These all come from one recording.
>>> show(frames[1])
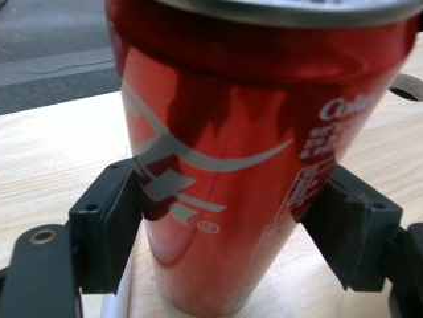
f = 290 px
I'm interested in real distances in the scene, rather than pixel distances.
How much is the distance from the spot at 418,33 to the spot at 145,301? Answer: 46 centimetres.
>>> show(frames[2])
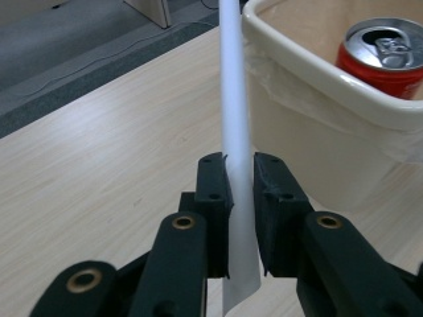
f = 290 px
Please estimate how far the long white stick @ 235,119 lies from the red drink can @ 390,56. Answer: 13 centimetres.
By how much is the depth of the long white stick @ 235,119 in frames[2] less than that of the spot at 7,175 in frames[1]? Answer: 7 centimetres.
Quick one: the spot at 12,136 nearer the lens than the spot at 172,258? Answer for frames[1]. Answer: No.
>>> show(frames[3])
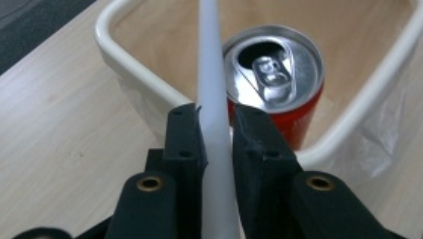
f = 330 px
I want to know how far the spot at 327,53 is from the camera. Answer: 28 centimetres.
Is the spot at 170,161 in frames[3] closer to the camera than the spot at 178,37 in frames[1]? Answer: No.
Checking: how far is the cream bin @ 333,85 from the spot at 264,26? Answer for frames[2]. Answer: 7 centimetres.
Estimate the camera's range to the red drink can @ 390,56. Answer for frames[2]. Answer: 17 centimetres.
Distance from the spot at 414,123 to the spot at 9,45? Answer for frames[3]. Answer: 148 centimetres.
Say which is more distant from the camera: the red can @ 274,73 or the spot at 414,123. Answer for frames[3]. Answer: The spot at 414,123.
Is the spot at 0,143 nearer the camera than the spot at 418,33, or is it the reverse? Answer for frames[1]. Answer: The spot at 0,143.
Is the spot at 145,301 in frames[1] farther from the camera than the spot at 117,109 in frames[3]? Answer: No.
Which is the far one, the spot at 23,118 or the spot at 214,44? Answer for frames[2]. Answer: The spot at 23,118.
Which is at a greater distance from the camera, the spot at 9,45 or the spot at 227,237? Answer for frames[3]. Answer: The spot at 9,45.
